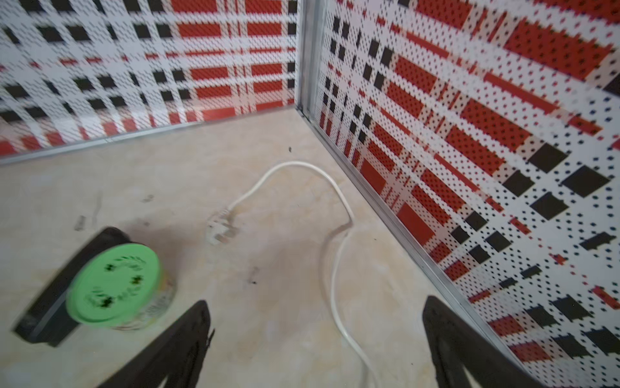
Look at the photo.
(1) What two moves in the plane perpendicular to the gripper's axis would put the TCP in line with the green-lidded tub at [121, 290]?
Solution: left by 17.1 centimetres / down by 7.6 centimetres
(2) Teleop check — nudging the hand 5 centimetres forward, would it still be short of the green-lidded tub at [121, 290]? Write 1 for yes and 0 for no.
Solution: 1
